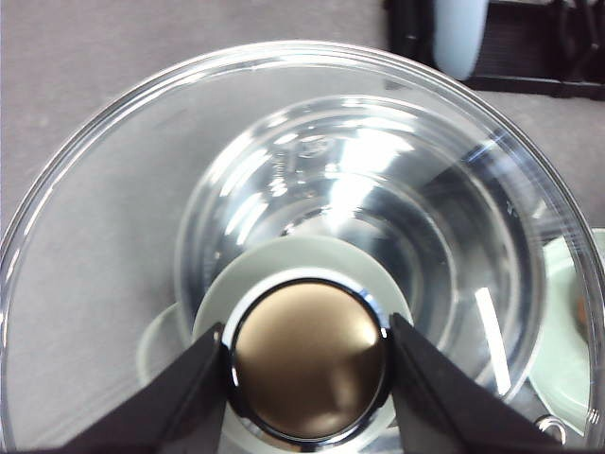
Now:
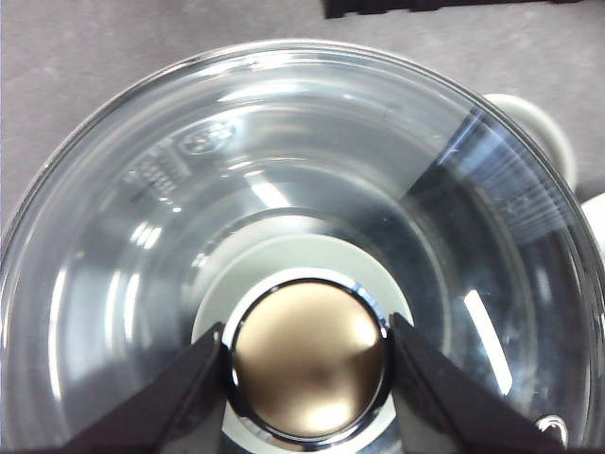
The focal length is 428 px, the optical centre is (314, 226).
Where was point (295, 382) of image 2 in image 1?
on the gripper
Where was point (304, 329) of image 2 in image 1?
moved
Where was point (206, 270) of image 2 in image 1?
[295, 234]
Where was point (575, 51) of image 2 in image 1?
[565, 132]
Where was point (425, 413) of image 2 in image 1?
on the gripper
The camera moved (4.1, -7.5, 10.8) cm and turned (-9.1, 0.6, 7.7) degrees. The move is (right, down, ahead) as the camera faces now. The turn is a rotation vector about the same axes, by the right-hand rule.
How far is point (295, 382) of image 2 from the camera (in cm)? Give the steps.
In image 1: it moves with the camera, so can't triangulate
Depth by eye: about 8.9 cm
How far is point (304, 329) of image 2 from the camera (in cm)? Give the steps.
In image 1: it moved, so can't triangulate
Depth by eye: about 10.9 cm
